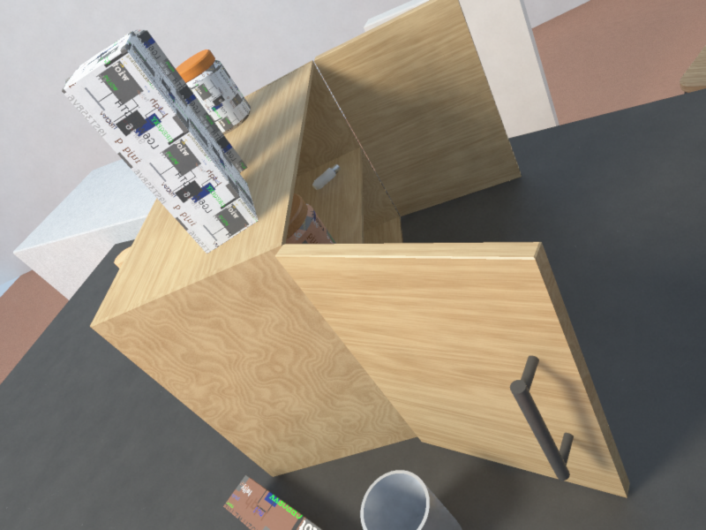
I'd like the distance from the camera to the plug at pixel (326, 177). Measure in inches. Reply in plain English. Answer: Approximately 32.9 inches.
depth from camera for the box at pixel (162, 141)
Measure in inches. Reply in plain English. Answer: I'd say 17.4 inches.
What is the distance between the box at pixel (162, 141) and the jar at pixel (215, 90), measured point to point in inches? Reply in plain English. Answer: Just about 11.5 inches.
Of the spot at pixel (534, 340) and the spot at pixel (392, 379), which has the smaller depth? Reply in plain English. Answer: I'd say the spot at pixel (534, 340).
